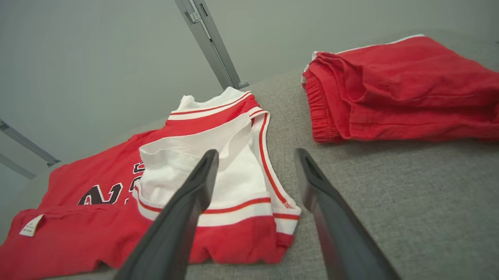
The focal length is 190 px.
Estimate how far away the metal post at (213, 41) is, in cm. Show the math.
Real span ≈ 7.3 cm
Edges: (200, 48), (221, 37)
Apparent span = √((221 - 200)² + (48 - 37)²) = 24 px
Distance from the camera = focal length · real span / apparent span = 190 · 7.3 / 24 = 57.8 cm
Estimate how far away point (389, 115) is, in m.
0.140
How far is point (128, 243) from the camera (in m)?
0.162
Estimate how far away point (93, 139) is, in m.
0.825
